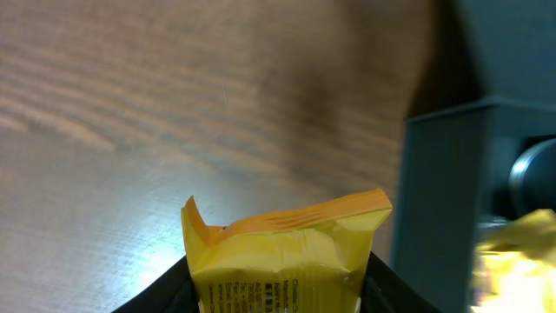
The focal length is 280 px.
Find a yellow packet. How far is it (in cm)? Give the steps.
Position in the image: (279, 263)
Opposite edges: (188, 259), (369, 250)
Size in the image = √((369 - 188)² + (259 - 250)²) = 181 px
Actual size ≈ 4.8 cm
Depth = focal length × actual size / size in the image = 280 × 4.8 / 181 = 7.4 cm
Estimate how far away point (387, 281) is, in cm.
6.6
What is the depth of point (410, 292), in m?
0.061
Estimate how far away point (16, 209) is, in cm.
19.8
